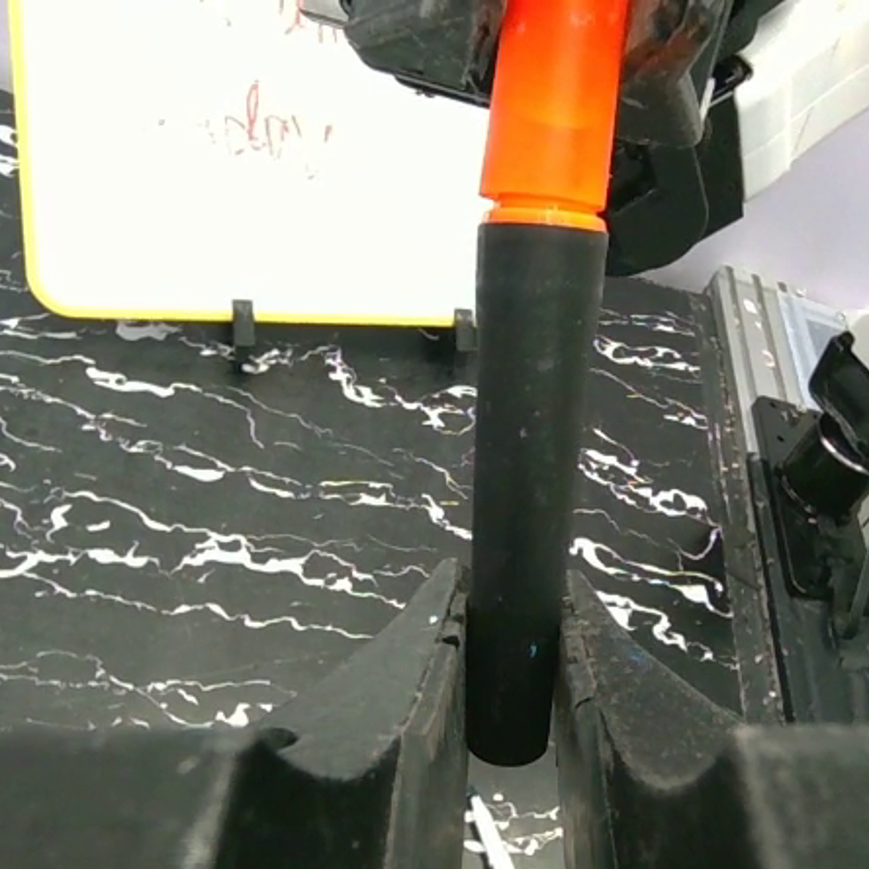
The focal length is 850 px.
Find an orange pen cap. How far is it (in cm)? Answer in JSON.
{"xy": [556, 98], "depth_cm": 9.8}
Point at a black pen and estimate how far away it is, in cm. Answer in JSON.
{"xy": [523, 490], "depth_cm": 11.1}
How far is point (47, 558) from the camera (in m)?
0.428
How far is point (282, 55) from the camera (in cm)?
53.7
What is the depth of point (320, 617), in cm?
45.3
